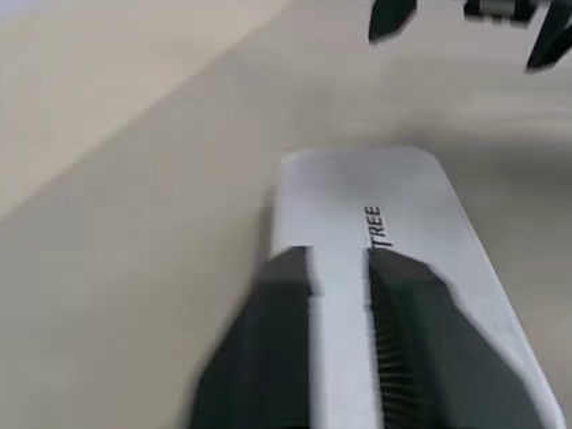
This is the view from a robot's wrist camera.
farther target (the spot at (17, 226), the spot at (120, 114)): the spot at (120, 114)
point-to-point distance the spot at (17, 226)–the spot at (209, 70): 27cm
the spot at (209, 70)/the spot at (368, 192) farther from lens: the spot at (209, 70)
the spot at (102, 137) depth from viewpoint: 42cm
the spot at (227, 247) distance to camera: 29cm
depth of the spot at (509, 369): 7cm
